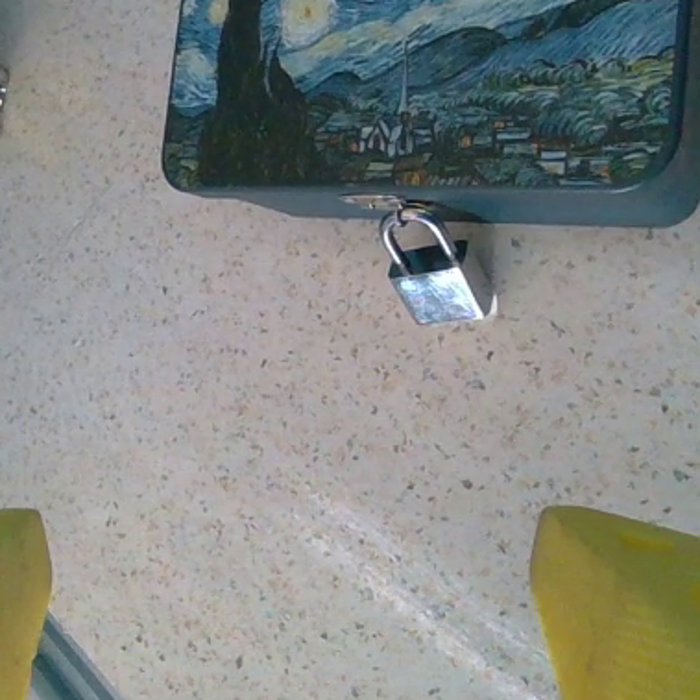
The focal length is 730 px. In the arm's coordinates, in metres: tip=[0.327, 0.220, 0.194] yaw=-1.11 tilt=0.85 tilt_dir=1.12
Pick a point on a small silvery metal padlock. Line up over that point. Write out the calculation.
Small silvery metal padlock: at (436, 274)
Spot straight below the gripper: (601, 454)
Error right in the picture ≈ -0.043 m
Error up in the picture ≈ 0.062 m
Picture right, in the arm's axes = (cos(yaw), sin(yaw)) = (cos(-1.11), sin(-1.11)) = (0.445, -0.896)
Picture up, in the arm's axes = (-sin(yaw), cos(yaw)) = (0.896, 0.445)
Move = error right × picture right + error up × picture up = -0.043 × (0.445, -0.896) + 0.062 × (0.896, 0.445) = (0.036, 0.066) m
New position = tip + move = (0.327, 0.220) + (0.036, 0.066) = (0.363, 0.286) m
Length of the move = √(0.036² + 0.066²) = 0.075 m
Lined up before the move (within 0.02 m)? 0.075 ≥ 0.02, so no
